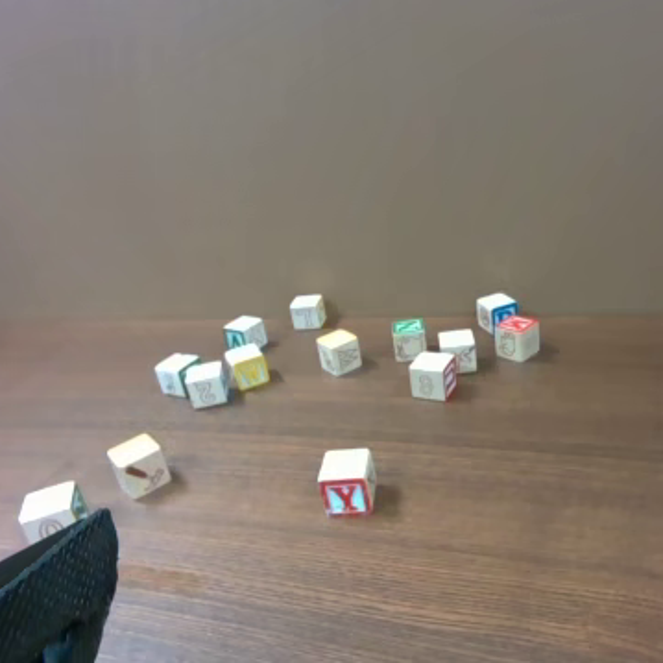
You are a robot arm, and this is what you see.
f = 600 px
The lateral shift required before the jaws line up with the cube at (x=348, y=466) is 39 mm left.
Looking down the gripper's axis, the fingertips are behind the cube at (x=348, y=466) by 240 mm.
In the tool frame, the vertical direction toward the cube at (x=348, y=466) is down.
